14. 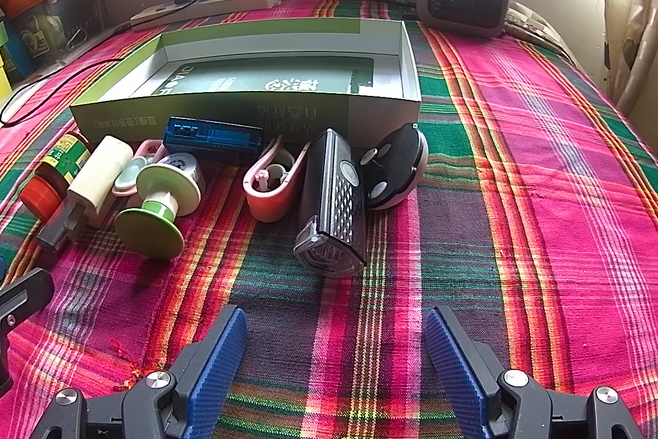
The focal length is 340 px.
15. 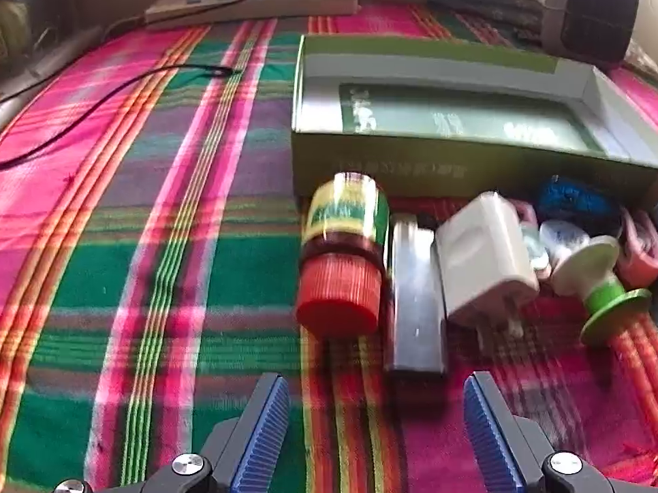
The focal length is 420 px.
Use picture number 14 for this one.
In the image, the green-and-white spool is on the left.
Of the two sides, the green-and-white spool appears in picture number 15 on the right.
